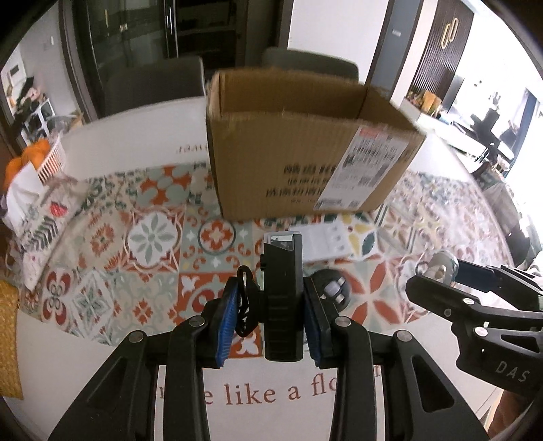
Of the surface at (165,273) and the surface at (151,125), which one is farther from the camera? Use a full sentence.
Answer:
Comparing the surface at (151,125) with the surface at (165,273), the object at greater depth is the surface at (151,125).
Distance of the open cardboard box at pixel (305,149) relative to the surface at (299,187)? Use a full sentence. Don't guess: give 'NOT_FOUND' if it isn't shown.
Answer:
As the crow flies, the surface at (299,187) to the open cardboard box at pixel (305,149) is 5.3 centimetres.
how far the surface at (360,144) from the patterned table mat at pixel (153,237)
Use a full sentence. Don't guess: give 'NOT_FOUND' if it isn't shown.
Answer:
The estimated distance from the patterned table mat at pixel (153,237) to the surface at (360,144) is 27.5 centimetres.
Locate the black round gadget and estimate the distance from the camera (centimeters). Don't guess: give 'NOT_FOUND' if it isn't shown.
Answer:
(330,290), 20.9 centimetres
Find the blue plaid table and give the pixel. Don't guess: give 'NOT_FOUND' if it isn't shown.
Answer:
NOT_FOUND
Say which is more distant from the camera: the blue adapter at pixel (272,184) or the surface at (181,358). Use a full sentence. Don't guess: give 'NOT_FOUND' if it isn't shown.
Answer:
NOT_FOUND
